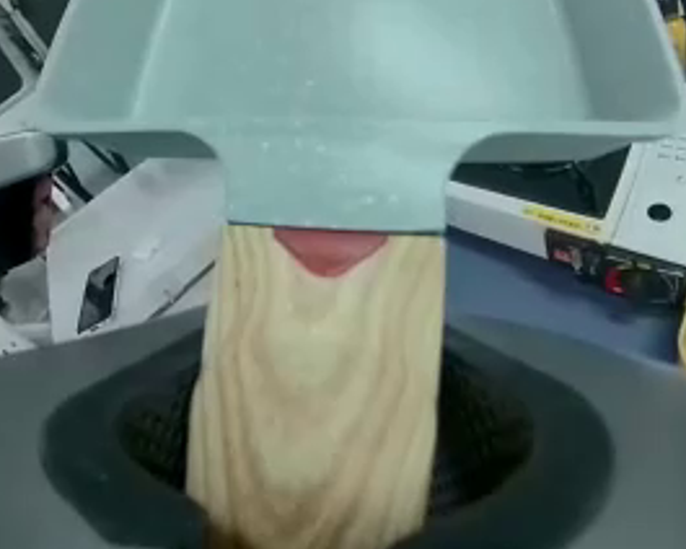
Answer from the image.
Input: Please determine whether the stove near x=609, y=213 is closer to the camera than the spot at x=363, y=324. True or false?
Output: false
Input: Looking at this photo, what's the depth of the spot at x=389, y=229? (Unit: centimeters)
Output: ~7.8 centimeters
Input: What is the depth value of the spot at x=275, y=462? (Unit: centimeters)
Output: ~8.3 centimeters
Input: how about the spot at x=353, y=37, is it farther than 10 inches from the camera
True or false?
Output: false
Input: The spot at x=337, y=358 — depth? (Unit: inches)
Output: ~3.2 inches
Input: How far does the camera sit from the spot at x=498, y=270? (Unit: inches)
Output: ~17.6 inches
